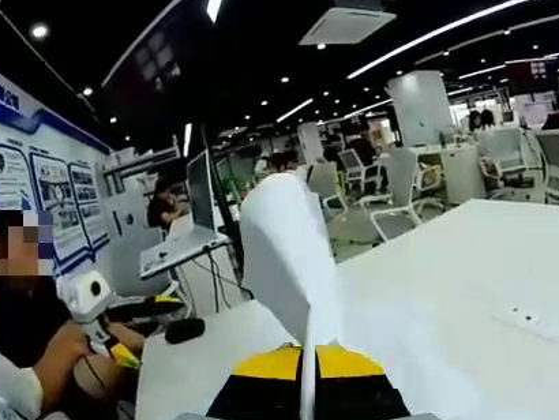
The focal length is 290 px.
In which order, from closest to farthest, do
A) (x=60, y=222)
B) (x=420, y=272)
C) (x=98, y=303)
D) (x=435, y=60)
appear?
1. (x=98, y=303)
2. (x=420, y=272)
3. (x=60, y=222)
4. (x=435, y=60)

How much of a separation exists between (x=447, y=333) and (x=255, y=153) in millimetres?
4881

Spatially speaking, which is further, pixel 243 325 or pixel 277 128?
pixel 277 128

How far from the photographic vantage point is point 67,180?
109.32 inches

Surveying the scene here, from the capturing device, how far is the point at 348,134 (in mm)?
4679

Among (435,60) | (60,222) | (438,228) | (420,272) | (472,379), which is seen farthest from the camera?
(435,60)

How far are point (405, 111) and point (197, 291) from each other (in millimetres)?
4867

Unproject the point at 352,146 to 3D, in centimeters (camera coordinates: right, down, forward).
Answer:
(117.5, -104.2, 450.0)

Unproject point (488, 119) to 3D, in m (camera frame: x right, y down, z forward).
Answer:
(2.855, -1.299, 3.058)

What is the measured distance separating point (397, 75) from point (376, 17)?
2.419m

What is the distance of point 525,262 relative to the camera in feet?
1.383

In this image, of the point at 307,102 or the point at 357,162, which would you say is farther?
the point at 307,102

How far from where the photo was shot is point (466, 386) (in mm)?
241

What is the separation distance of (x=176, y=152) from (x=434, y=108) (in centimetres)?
469.0

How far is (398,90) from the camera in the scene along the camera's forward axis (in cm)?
470.6

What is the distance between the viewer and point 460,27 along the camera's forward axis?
3523 millimetres

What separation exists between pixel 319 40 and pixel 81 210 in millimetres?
3692

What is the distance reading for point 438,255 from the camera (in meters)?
0.608

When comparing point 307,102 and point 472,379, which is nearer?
point 472,379

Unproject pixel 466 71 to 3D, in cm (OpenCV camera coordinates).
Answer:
(373.0, -289.1, 443.7)

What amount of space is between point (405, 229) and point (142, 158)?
14.103 feet

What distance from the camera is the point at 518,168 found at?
8.172ft

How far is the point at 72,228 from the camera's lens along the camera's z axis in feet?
8.597
